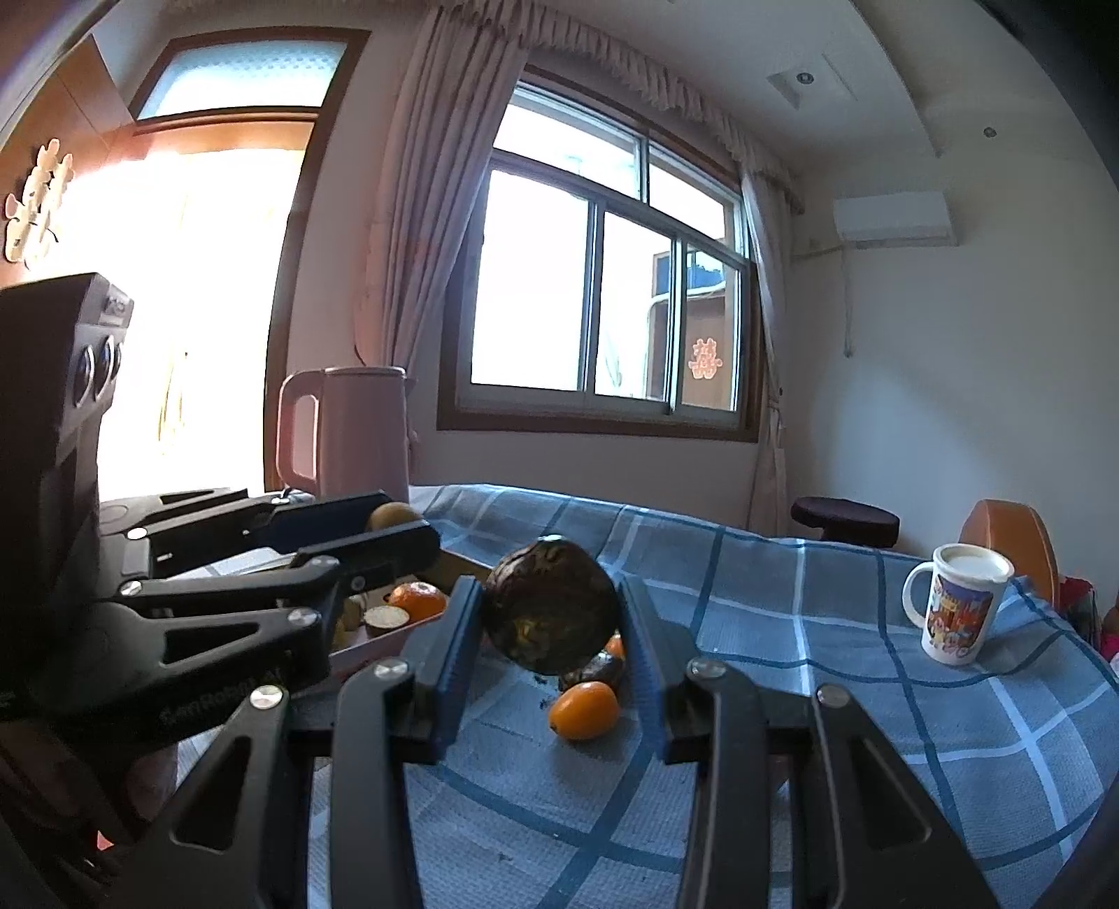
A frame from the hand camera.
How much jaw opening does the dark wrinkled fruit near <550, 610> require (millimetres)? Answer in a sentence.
The dark wrinkled fruit near <550, 610> has a width of 37 millimetres.

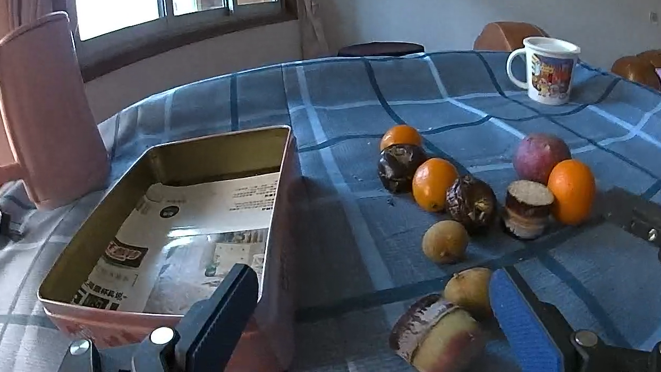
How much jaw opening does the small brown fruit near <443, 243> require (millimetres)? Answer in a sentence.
The small brown fruit near <443, 243> has a width of 26 millimetres.

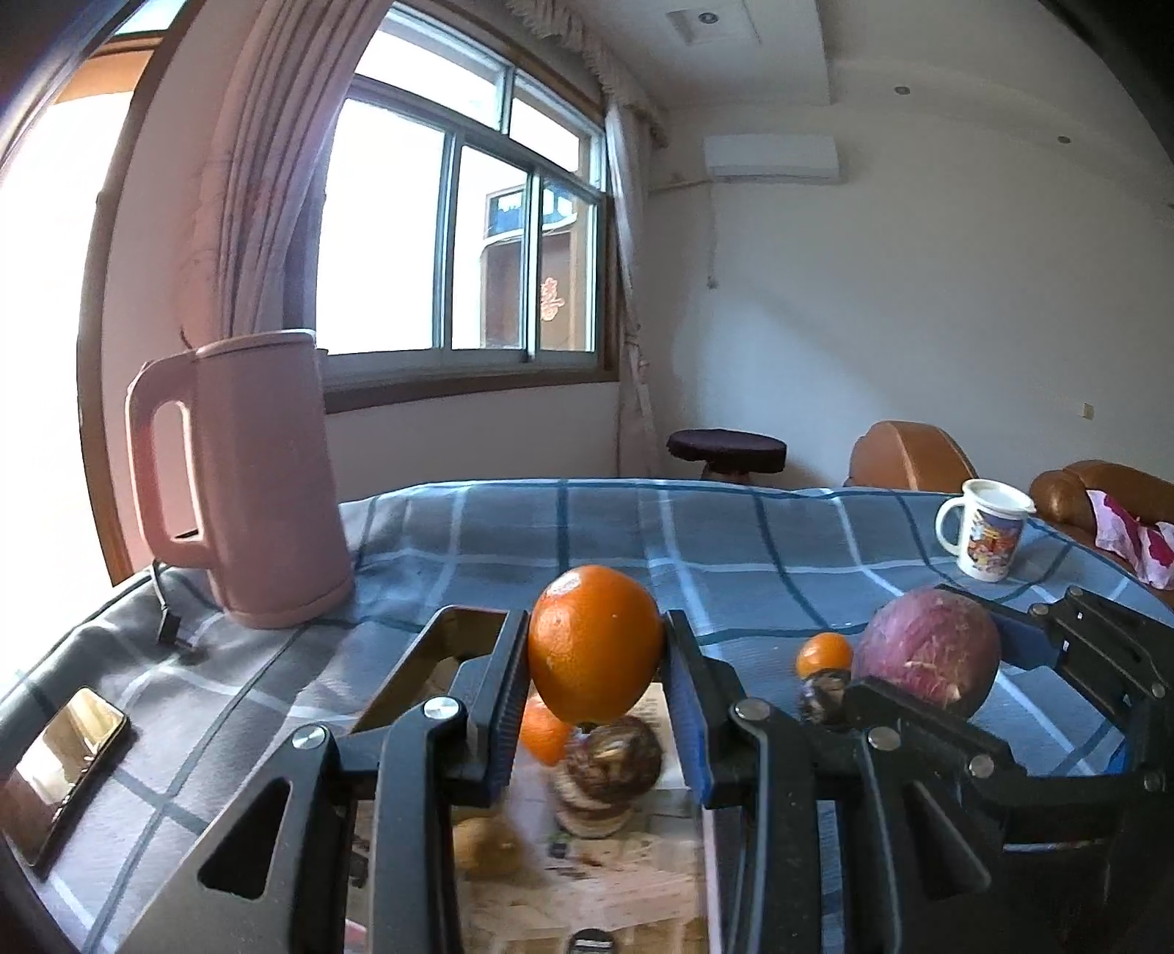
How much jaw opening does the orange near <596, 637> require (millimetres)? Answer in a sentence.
The orange near <596, 637> has a width of 32 millimetres.

